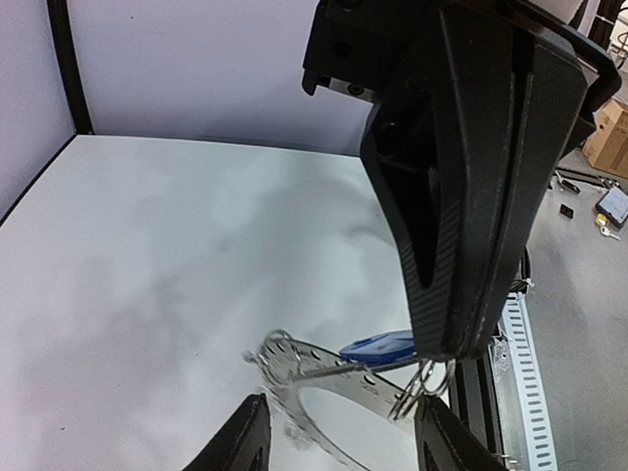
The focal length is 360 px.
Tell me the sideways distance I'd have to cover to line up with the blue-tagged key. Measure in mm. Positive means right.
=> 17
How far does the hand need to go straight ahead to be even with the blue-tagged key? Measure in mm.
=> 22
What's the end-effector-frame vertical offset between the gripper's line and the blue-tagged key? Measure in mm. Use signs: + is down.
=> -5
